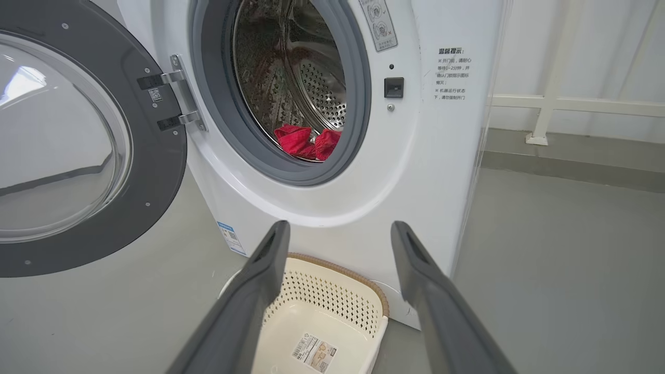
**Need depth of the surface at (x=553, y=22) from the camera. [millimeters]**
~789 mm

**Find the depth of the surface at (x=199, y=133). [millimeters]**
~517 mm

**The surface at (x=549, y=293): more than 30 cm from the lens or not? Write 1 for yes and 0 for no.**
1

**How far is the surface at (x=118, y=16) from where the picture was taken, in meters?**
~0.376 m

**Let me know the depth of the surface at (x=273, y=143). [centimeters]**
~54.0 cm

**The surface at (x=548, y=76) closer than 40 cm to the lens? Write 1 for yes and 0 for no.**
0

